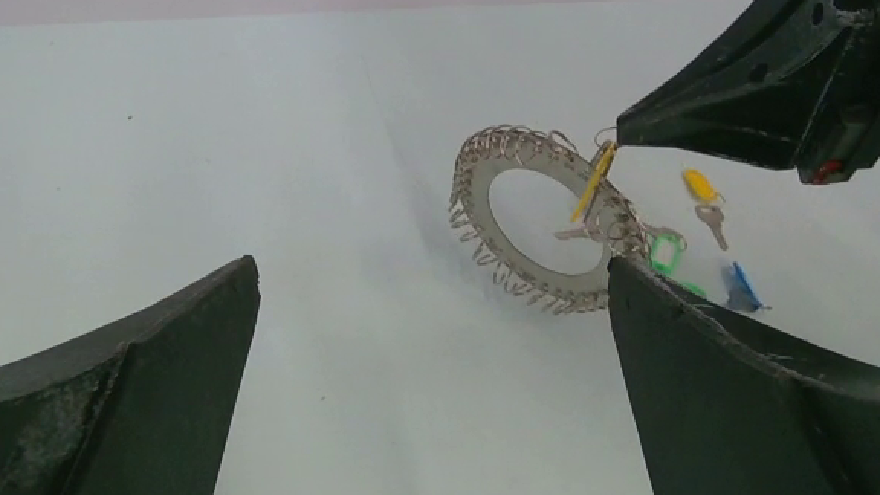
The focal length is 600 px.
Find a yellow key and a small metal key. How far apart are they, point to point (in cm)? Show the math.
Yellow key: at (698, 185), depth ~ 58.5 cm
Small metal key: at (709, 213), depth ~ 56.7 cm
Offset across the image ~ 2.7 cm
Depth offset = 58.5 - 56.7 = 1.8 cm
Distance = sqrt(offset across the image**2 + depth offset**2) = sqrt(2.7**2 + 1.8**2) = 3.2 cm
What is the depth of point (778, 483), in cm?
7.6
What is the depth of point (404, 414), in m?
0.401
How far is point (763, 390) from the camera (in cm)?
8.0
